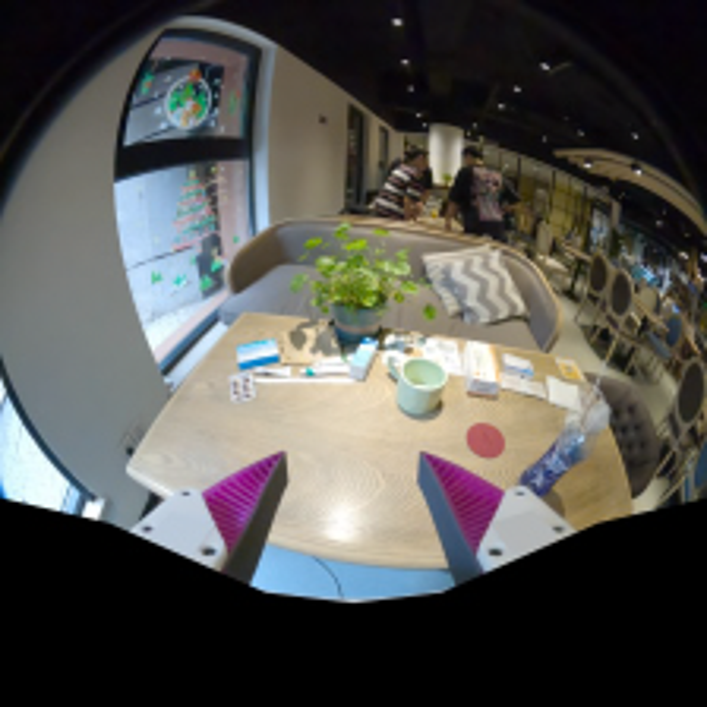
When you look at this picture and think about how far things are from the camera, which would you say is nearer, the light wooden table at column 332, row 459 or the small potted plant at column 355, row 288?
A: the small potted plant
B: the light wooden table
B
Find which of the packet at column 560, row 462 and the poster wall at column 175, row 175 lies farther from the camera.
A: the poster wall
B: the packet
A
Can you estimate how far the poster wall at column 175, row 175 is from the light wooden table at column 332, row 459?
A: 4.585 metres
B: 2.134 metres
C: 1.456 metres
D: 3.128 metres
C
